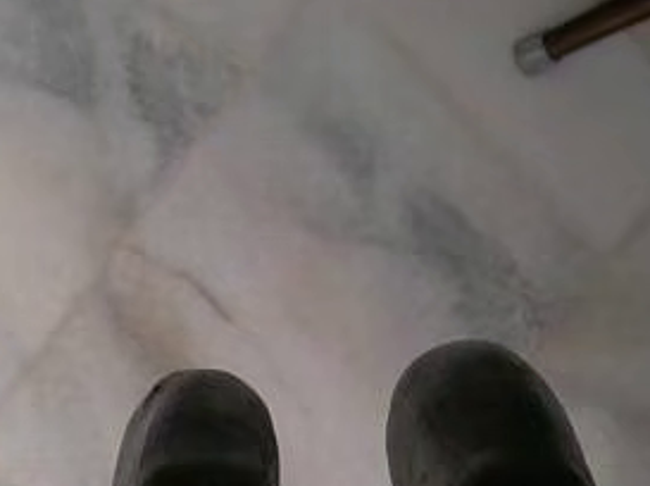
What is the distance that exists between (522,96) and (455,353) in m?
0.64

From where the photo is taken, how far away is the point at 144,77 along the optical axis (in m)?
0.76

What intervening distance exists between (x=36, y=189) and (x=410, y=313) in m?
0.30

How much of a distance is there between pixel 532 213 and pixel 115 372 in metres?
0.32

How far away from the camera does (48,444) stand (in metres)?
0.71

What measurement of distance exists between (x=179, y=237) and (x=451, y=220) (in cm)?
20.0

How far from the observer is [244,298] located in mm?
715

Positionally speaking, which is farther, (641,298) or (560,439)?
(641,298)

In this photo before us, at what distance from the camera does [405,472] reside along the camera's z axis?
9.6cm

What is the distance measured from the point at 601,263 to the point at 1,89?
0.47 metres

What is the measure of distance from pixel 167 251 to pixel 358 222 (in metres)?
0.14

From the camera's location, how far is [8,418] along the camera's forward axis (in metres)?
0.72

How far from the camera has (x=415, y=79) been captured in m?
0.73

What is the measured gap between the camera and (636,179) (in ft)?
2.29

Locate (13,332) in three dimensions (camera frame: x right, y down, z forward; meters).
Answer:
(-0.239, 0.068, 0.732)

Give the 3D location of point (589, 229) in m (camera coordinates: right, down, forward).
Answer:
(0.184, -0.007, 0.695)

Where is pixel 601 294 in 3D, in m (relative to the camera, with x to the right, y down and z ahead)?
(0.191, 0.037, 0.686)

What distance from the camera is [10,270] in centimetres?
74.1

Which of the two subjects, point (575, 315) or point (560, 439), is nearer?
point (560, 439)

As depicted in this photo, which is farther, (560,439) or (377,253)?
(377,253)

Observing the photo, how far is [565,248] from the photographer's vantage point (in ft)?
2.28
